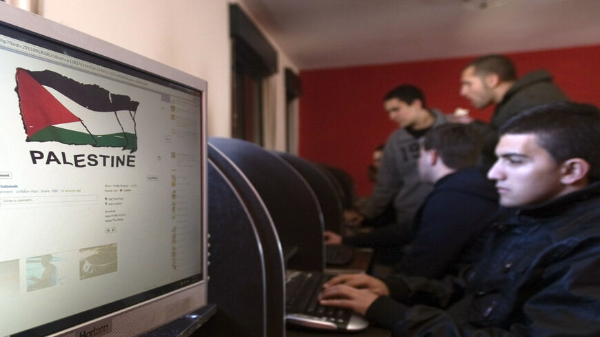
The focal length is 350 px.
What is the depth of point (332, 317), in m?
0.842
